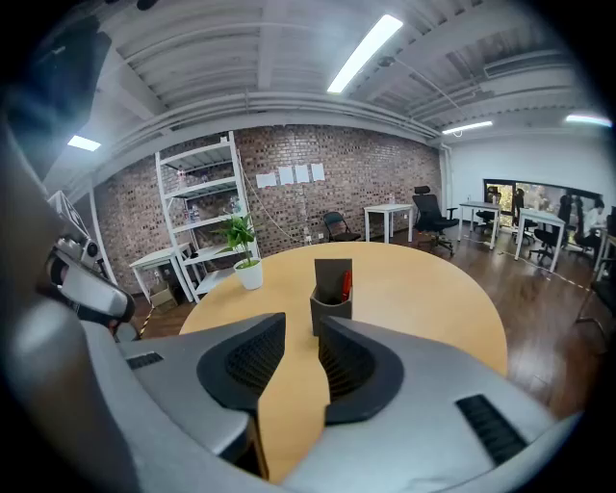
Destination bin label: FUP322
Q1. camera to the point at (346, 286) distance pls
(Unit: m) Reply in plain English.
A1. Maybe 0.28 metres.

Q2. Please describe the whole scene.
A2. A wide-angle view shows a room with a brick wall, a dark wooden floor and a pale ceiling with bright rectangular lights. In the foreground, two gripper fingers extend over a light wooden table bearing a dark container with a red item inside and a green plant in a white pot. White shelving, small white tables and dark chairs stand in the background.

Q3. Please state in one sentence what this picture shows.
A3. The picture shows an open gripper facing a round wooden-topped table with a dark container and a potted plant on it, in a room with a brick wall.

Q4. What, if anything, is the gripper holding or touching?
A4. The gripper does not appear to be holding anything; its fingers are open.

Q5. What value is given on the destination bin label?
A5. The destination bin label is FUP322.

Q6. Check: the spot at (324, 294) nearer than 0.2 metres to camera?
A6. No

